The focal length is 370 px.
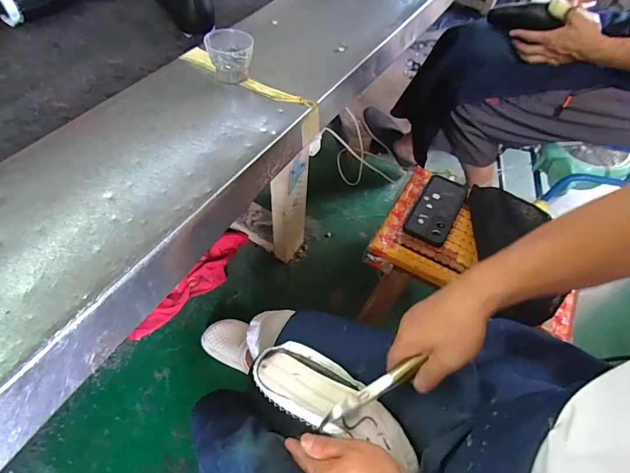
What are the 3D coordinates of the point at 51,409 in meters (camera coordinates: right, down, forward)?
(-0.221, 0.145, 0.314)

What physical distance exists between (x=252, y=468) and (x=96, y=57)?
64.3 centimetres

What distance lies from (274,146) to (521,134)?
74.5cm

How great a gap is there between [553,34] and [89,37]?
0.922 m

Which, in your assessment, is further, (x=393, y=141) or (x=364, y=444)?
(x=393, y=141)

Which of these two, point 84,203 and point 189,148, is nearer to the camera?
point 84,203

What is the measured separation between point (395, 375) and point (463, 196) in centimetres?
45.1

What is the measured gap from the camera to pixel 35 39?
62.4 cm

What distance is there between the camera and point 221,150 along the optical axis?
450 mm

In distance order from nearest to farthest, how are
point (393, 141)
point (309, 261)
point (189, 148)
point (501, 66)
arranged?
point (189, 148), point (501, 66), point (309, 261), point (393, 141)

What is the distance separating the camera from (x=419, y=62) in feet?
6.036

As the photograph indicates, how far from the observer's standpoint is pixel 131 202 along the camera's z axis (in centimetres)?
40.1

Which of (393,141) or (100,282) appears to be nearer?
(100,282)

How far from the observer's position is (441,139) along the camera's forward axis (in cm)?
104.7

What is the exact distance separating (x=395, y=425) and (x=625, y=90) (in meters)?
0.804

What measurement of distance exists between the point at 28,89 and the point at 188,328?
0.683 metres

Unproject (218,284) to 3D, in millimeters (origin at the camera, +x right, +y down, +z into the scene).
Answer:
(-287, 143, 1112)

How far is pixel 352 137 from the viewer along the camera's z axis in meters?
1.403

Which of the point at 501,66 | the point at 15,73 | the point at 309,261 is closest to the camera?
the point at 15,73

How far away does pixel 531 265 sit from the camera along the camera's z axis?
0.353m

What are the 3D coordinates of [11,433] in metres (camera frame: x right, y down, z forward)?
(-0.238, 0.155, 0.293)

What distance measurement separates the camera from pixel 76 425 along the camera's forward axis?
883 millimetres

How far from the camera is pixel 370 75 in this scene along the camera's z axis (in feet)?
2.065
